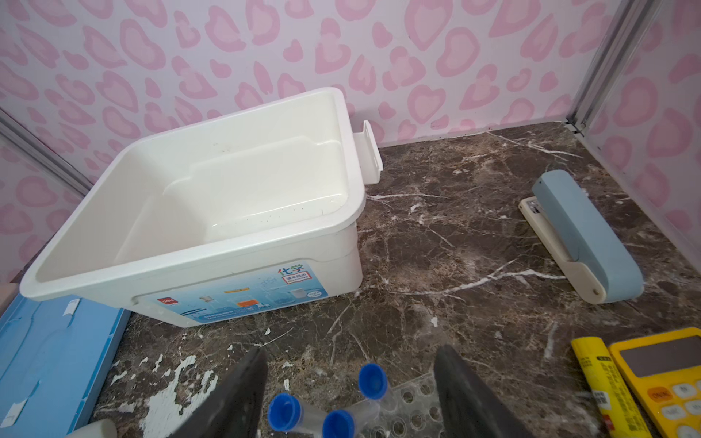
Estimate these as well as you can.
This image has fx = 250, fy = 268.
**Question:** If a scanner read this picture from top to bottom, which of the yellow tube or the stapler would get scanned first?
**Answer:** The stapler

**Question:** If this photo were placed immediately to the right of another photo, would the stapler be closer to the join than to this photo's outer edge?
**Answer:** No

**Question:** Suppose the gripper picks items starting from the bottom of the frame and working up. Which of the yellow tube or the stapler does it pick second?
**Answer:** The stapler

